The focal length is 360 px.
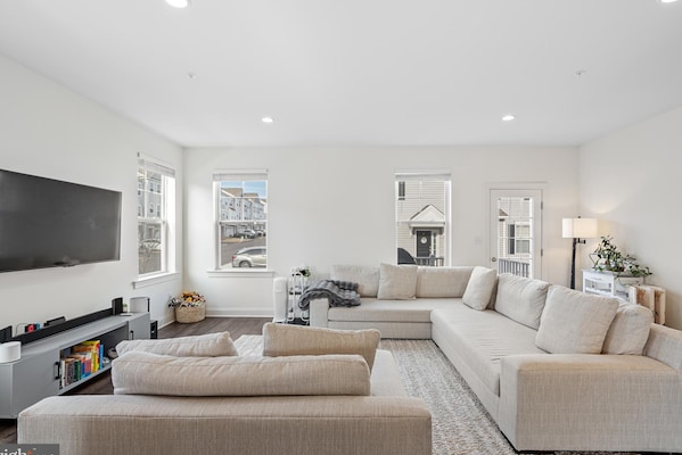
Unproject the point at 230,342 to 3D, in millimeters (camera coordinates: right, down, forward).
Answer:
(-483, 506, 1570)

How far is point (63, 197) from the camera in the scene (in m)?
3.08

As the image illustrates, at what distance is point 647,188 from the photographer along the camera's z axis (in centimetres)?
410

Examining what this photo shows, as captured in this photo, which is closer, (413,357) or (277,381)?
(277,381)

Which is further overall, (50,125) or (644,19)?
(50,125)

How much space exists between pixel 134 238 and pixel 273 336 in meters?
3.45

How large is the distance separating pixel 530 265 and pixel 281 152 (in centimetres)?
413

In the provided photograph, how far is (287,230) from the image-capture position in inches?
214

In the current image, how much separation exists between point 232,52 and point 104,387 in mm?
2912

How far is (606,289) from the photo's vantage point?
4.28 m

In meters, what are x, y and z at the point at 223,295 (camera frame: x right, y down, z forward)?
(-1.78, 1.03, 5.46)

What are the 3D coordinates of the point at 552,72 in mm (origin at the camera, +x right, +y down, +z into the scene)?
(1715, -1258, 2869)

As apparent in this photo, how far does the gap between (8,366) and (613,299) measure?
3.89 metres

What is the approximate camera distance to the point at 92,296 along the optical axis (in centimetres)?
361

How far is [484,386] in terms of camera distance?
8.05ft

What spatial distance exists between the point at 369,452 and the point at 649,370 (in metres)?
1.76

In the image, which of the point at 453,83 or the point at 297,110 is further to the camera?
the point at 297,110

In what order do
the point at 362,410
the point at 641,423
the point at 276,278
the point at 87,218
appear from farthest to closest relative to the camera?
the point at 276,278, the point at 87,218, the point at 641,423, the point at 362,410

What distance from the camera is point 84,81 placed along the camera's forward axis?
10.3 feet

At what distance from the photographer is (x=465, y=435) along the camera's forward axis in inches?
87.9

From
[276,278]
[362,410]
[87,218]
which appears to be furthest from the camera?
[276,278]

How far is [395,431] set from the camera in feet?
4.09

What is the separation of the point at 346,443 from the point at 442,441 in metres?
1.23
